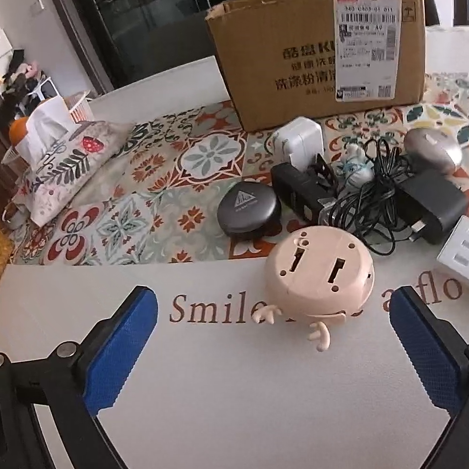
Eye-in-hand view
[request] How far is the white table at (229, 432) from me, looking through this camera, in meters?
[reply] 0.146 meters.
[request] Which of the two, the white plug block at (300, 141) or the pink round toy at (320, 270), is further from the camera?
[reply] The white plug block.
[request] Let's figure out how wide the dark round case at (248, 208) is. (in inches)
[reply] 2.1 inches.
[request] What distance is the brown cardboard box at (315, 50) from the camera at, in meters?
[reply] 0.278 meters.
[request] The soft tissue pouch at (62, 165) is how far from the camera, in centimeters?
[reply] 34.6 centimeters.
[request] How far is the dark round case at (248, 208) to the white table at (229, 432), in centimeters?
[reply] 16.8 centimeters.
